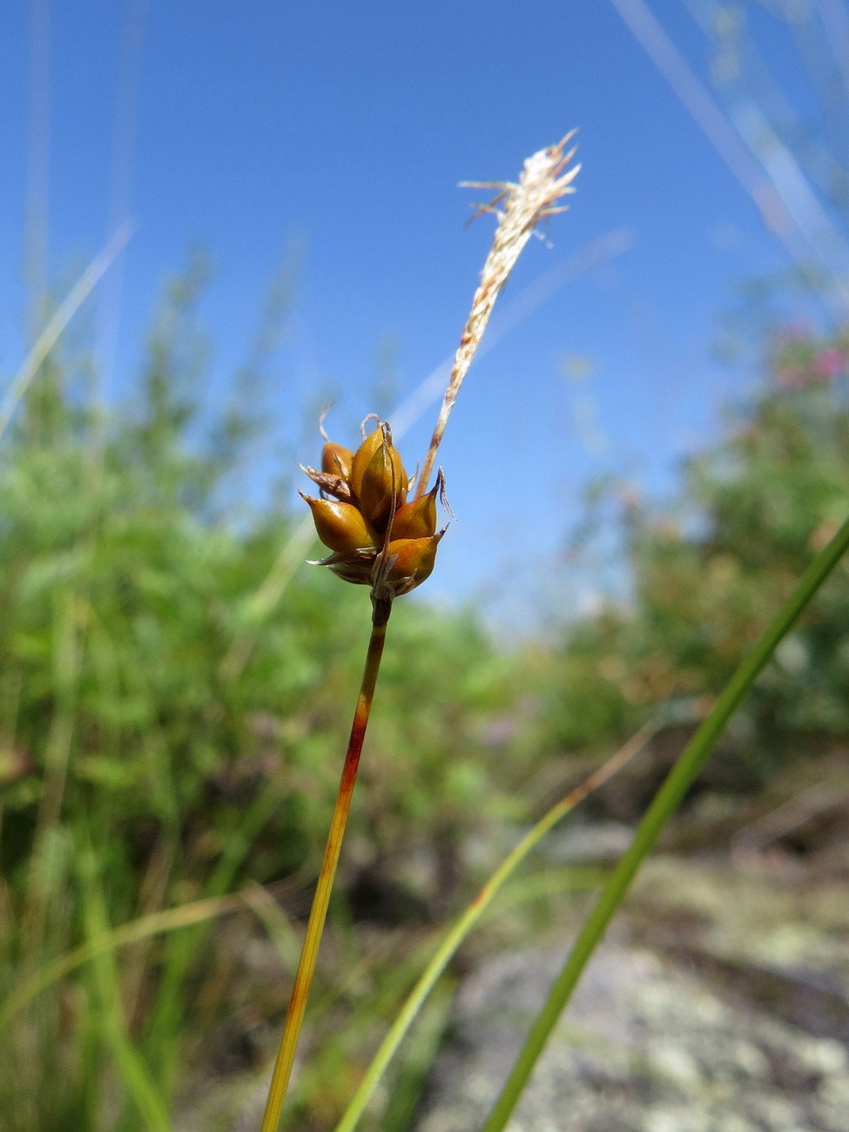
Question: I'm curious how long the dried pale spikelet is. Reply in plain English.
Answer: 13 mm or so.

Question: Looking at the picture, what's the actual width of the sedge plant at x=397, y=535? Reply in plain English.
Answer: My estimate is 4 mm.

